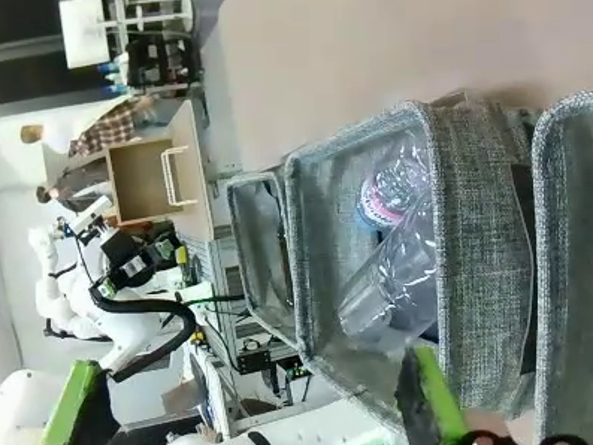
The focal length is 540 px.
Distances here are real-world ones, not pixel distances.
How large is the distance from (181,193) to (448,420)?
2.220m

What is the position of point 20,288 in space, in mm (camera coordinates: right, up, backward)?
(-2661, -654, -4748)

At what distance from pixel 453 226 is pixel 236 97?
762 millimetres

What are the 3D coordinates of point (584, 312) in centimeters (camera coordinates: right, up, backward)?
(15.9, -4.9, -26.5)

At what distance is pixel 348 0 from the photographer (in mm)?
536

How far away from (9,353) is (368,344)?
4.960m

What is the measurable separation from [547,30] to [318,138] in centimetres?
39.7

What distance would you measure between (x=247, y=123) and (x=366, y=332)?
0.533 m

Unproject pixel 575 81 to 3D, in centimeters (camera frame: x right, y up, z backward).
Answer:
(17.4, 8.5, -29.7)

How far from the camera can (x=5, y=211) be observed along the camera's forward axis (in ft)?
15.647

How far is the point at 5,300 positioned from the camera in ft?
15.333

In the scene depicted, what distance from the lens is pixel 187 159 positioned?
2.134 m

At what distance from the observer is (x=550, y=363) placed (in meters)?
0.254

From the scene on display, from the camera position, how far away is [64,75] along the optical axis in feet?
16.401

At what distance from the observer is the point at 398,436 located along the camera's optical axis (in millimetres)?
890

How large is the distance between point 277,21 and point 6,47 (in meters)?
5.196

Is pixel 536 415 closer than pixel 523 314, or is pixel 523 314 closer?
pixel 536 415

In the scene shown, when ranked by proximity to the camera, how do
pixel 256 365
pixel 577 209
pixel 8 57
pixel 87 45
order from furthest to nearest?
pixel 8 57
pixel 87 45
pixel 256 365
pixel 577 209

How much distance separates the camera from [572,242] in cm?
25.1

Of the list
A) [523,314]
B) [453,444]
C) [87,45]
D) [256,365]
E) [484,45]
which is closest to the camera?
[453,444]

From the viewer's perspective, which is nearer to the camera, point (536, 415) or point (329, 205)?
point (536, 415)

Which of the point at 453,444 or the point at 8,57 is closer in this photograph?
the point at 453,444

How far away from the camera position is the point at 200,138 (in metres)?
2.081
